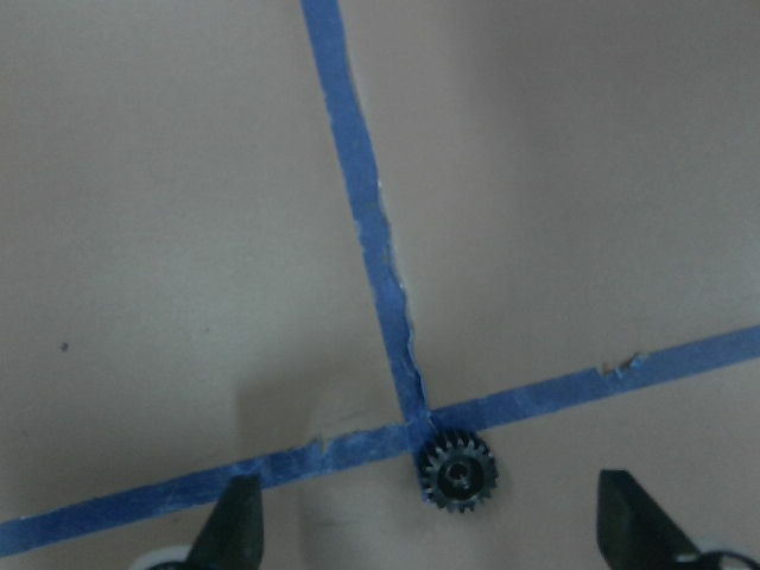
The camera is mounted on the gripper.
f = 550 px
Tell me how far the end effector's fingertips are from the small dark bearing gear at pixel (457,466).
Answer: 1.1cm
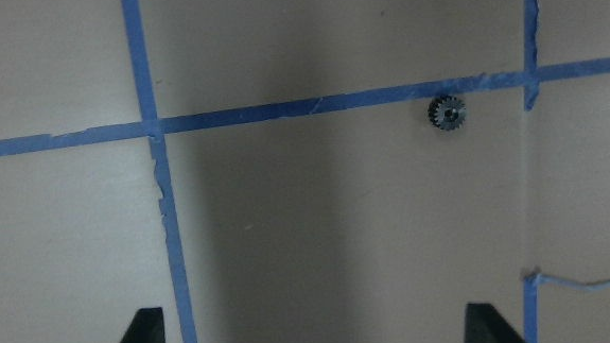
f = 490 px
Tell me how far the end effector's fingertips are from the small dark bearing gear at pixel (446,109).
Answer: 19.2cm
